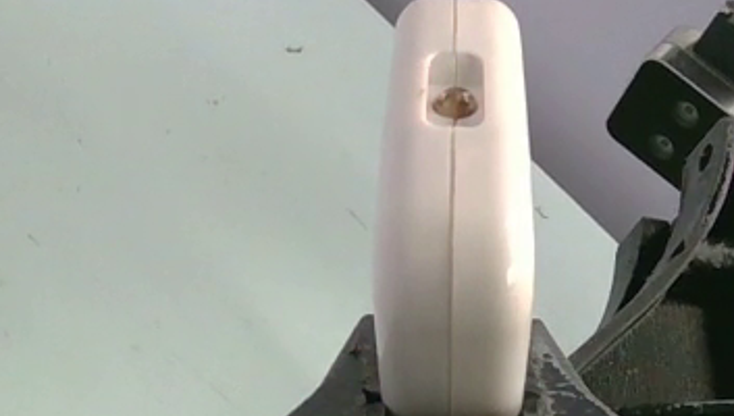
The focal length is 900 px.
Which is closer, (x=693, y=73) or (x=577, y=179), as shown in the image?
(x=693, y=73)

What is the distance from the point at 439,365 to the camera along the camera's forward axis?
3.66 inches

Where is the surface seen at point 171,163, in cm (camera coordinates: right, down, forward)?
(-14.0, -3.2, 67.6)

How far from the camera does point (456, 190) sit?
0.301 ft

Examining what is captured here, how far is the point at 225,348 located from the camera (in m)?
0.58

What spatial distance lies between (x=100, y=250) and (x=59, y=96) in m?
0.14

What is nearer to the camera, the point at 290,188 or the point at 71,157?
the point at 71,157

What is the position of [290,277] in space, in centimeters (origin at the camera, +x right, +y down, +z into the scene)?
(-5.2, 5.0, 64.3)

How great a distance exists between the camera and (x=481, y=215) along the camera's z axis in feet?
0.30

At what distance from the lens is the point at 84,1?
30.22 inches

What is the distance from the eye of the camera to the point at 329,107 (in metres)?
0.81

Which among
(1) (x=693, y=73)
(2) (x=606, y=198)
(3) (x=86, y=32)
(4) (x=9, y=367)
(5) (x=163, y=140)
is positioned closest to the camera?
(1) (x=693, y=73)

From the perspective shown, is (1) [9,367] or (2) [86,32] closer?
(1) [9,367]

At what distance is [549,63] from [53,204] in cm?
51.2

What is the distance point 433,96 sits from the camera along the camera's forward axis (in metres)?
0.10

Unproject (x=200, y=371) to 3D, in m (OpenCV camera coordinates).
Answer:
(-0.100, 0.100, 0.561)

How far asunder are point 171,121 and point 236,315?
185 millimetres

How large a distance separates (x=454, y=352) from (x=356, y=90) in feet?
2.48

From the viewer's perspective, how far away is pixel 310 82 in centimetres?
82.0

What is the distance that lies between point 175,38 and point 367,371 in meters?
0.71

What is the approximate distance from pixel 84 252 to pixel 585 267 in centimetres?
42.9

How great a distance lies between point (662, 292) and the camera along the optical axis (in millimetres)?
197

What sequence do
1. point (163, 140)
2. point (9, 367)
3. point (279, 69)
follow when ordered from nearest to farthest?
point (9, 367) → point (163, 140) → point (279, 69)
